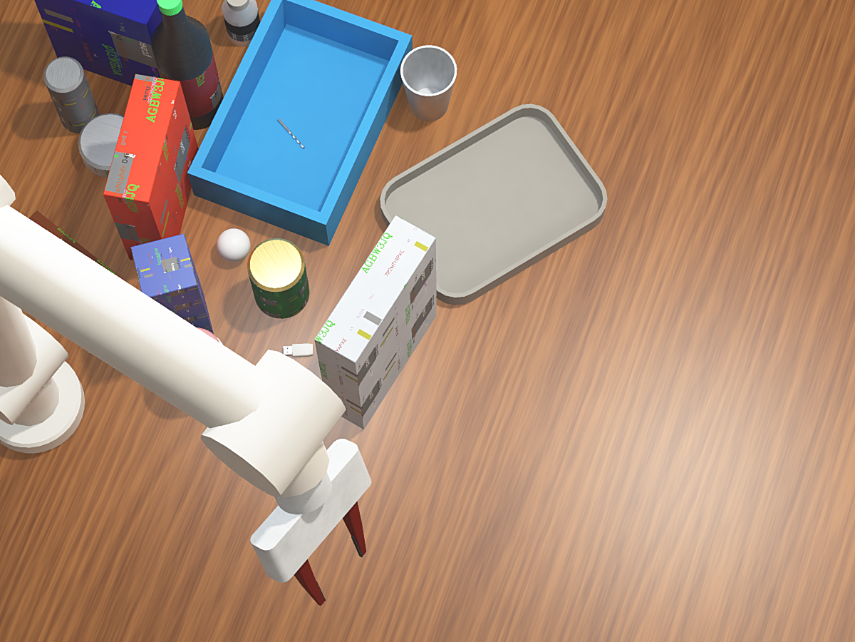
[INFO] the plug at pixel [298, 350] observed depth: 2.60 m
[INFO] the can at pixel [278, 278] observed depth: 2.52 m
[INFO] the box at pixel [172, 279] depth: 2.42 m
[INFO] the point at [114, 190] camera distance: 2.45 m
[INFO] the point at [317, 103] z-depth: 2.73 m
